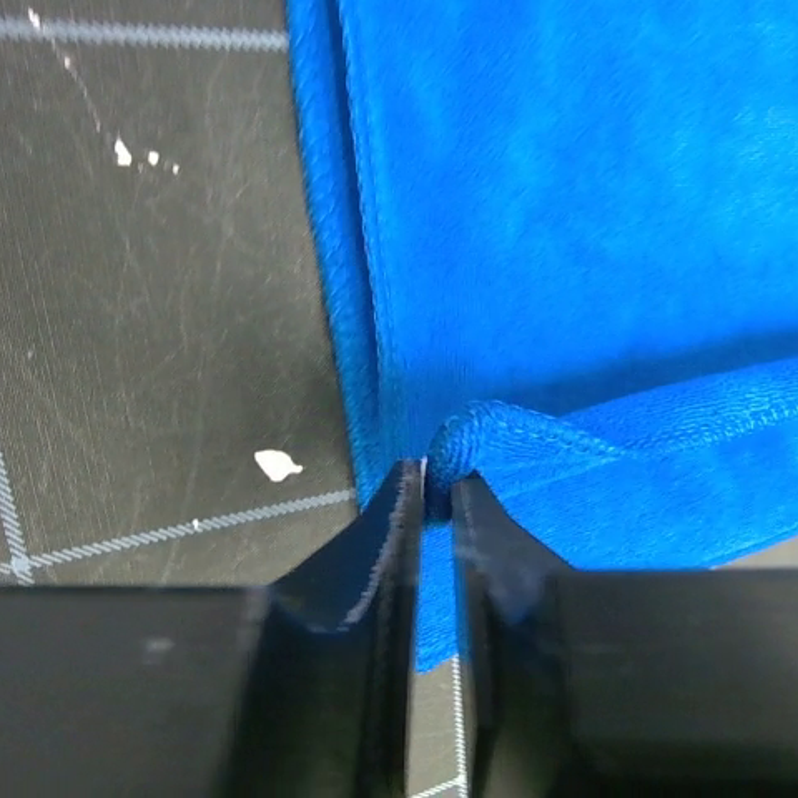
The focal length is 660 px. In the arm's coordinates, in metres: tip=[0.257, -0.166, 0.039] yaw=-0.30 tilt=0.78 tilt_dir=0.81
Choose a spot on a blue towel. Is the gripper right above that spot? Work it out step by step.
Blue towel: at (650, 248)
Spot straight below the gripper: (435, 482)
Error right in the image ≈ 0.075 m
Error up in the image ≈ 0.053 m
Image right, in the arm's axes = (cos(yaw), sin(yaw)) = (cos(-0.30), sin(-0.30)) = (0.955, -0.296)
Image up, in the arm's axes = (-sin(yaw), cos(yaw)) = (0.296, 0.955)
Move = error right * image right + error up * image up = 0.075 * (0.955, -0.296) + 0.053 * (0.296, 0.955) = (0.087, 0.028) m
Target = tip + move = (0.257, -0.166) + (0.087, 0.028) = (0.344, -0.138) m
Distance to move = sqrt(0.087^2 + 0.028^2) = 0.091 m
Lined up (within 0.02 m)? 0.091 >= 0.02, so no
